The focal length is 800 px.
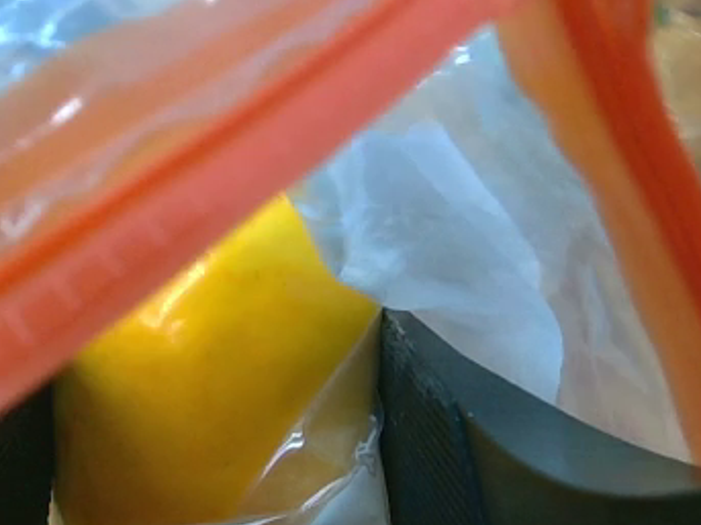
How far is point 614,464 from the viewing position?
0.079m

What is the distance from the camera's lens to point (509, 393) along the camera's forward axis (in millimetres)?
103

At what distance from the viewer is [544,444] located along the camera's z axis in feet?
0.280

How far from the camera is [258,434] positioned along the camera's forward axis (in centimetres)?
11.4

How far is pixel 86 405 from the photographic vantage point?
111mm

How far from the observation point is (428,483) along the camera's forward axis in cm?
10.7

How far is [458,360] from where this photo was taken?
114 millimetres

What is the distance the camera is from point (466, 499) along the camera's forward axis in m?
0.091

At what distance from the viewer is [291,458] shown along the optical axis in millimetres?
117
